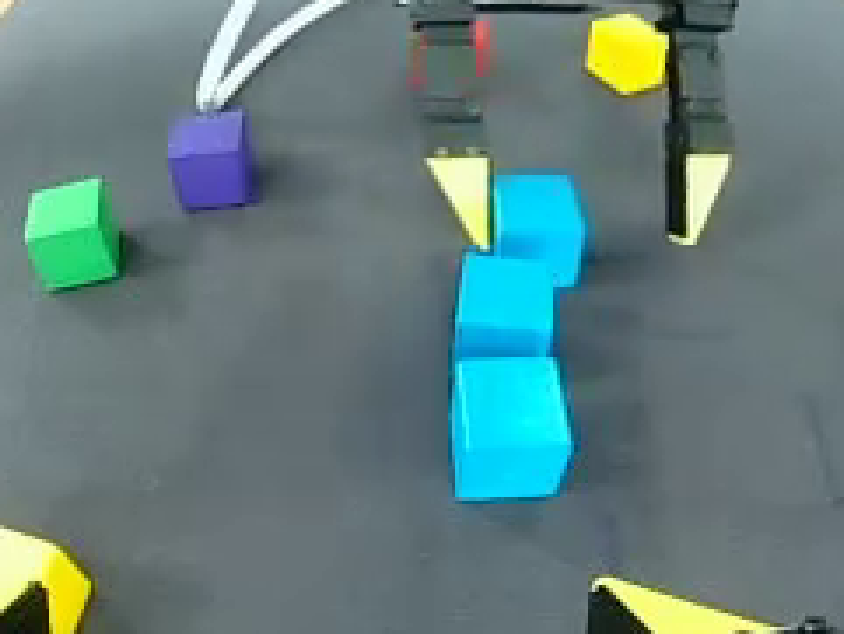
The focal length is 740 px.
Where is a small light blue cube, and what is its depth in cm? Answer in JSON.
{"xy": [506, 302], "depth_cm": 22.3}
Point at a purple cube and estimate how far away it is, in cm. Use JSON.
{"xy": [208, 148], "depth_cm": 28.8}
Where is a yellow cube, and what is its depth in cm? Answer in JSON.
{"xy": [621, 43], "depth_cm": 33.7}
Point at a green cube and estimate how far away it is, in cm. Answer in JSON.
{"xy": [68, 218], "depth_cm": 26.5}
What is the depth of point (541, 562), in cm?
19.8
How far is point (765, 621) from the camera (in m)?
0.177
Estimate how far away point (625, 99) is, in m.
0.347
